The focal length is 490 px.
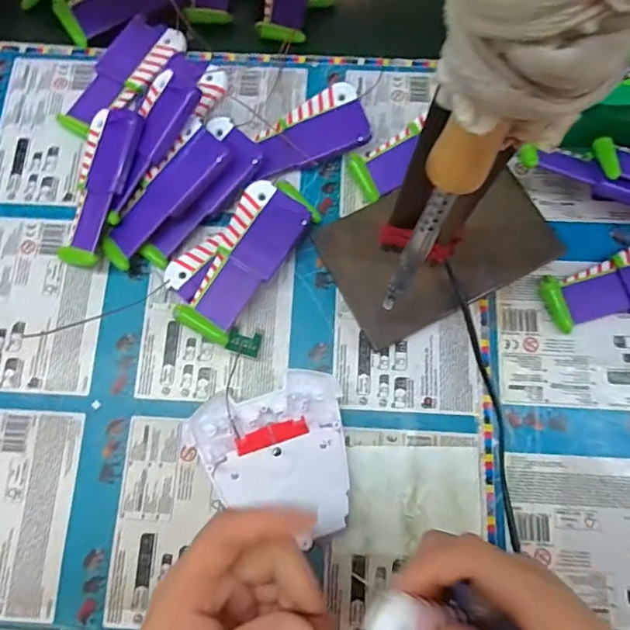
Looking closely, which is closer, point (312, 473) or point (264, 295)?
point (312, 473)

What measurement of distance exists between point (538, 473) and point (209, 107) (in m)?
0.371

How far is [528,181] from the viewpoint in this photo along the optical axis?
1.259ft

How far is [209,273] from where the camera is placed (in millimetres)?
352

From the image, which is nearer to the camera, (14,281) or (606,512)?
(606,512)

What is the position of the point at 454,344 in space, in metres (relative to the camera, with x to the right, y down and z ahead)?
(0.102, 0.022, 0.357)

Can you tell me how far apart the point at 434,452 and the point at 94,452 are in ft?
0.782

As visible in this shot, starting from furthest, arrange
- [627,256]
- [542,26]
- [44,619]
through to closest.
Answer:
[627,256] → [44,619] → [542,26]

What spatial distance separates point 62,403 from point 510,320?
332mm

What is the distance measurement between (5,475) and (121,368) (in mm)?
106

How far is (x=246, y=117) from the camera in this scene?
400mm

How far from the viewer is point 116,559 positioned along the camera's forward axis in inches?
12.80

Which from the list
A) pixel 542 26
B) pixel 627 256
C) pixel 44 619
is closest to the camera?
pixel 542 26

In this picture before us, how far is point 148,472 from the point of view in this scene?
1.116 feet

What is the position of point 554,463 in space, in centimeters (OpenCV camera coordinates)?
(16.4, 10.2, 33.6)

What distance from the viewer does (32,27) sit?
17.85 inches

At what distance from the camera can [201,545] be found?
216 millimetres

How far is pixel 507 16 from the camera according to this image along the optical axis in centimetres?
12.0

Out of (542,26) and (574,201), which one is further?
(574,201)

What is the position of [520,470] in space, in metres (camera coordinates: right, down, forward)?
(0.141, 0.107, 0.335)

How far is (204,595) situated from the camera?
218mm

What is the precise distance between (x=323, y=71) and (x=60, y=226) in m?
0.248

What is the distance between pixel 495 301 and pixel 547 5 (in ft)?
0.881
